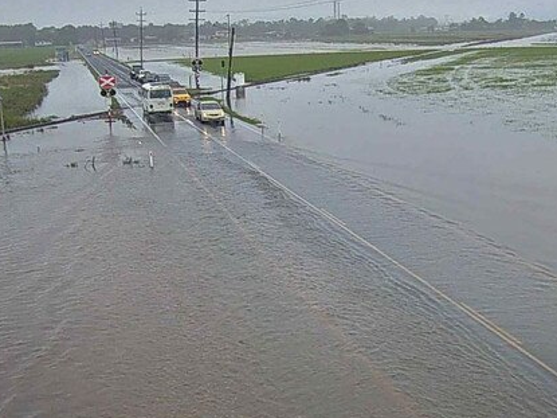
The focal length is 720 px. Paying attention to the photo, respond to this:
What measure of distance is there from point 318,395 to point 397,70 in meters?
71.6

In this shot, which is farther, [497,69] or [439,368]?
[497,69]

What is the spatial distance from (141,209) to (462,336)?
11.6 m

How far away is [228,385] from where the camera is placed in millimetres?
10503

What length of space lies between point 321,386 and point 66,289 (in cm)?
658

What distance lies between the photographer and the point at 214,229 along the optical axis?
18.7 meters

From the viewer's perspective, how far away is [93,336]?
12395 millimetres

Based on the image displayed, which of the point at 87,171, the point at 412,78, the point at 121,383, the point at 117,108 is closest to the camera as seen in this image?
the point at 121,383

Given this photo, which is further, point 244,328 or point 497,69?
point 497,69

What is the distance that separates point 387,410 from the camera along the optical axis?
9655 mm

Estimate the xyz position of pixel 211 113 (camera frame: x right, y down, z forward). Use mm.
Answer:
(-3634, -5166, 38981)

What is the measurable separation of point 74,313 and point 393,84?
5217 cm

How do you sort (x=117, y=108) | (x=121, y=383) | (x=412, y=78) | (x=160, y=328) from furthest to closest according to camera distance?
(x=412, y=78)
(x=117, y=108)
(x=160, y=328)
(x=121, y=383)

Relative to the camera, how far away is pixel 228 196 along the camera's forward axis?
2219 centimetres

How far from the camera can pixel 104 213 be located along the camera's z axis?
67.6 ft

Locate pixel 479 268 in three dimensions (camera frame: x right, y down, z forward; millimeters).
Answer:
(4250, 1246, 15069)

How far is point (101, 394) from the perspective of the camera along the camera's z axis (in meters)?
10.4

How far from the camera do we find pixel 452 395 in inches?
394

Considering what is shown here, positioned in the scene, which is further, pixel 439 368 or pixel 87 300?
pixel 87 300

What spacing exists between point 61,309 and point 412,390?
273 inches

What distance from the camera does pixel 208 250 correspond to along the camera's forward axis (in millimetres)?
16833

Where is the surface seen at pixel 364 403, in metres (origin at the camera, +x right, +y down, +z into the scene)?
(1.18, 2.67, 9.84)

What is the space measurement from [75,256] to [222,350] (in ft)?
21.2
